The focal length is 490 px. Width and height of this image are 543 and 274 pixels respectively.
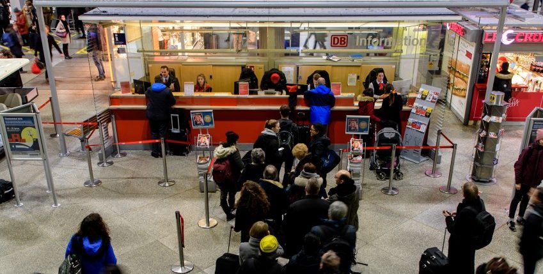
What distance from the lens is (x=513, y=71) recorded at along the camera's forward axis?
11.8 m

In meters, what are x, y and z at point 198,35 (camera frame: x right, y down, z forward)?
(-1.59, -2.22, 10.73)

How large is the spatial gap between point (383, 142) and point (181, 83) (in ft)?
16.2

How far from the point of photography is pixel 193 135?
9.80m

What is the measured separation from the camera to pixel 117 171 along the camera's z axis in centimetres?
880

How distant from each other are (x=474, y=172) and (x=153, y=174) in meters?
5.61

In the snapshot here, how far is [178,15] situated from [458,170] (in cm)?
595

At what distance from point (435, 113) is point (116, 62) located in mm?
7062

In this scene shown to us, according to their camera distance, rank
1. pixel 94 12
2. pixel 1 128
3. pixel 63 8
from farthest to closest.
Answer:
1. pixel 63 8
2. pixel 94 12
3. pixel 1 128

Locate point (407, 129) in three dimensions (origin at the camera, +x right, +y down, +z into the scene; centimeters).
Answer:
(259, -13, 934)

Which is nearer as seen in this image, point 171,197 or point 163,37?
point 171,197

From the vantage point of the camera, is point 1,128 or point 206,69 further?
point 206,69

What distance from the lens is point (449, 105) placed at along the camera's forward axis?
12.8m

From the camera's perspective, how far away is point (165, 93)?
9055 millimetres

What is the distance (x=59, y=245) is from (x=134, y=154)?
3343 mm

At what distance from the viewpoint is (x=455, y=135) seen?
10867mm

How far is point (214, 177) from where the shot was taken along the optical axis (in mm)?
6586

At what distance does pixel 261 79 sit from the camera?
1079 centimetres

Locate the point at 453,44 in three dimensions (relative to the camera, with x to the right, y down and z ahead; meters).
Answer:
(4.69, -2.39, 12.67)

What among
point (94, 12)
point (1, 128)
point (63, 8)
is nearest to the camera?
point (1, 128)

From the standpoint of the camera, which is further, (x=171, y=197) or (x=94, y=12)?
(x=94, y=12)

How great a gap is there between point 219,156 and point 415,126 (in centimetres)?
433

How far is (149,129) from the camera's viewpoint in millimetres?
9742
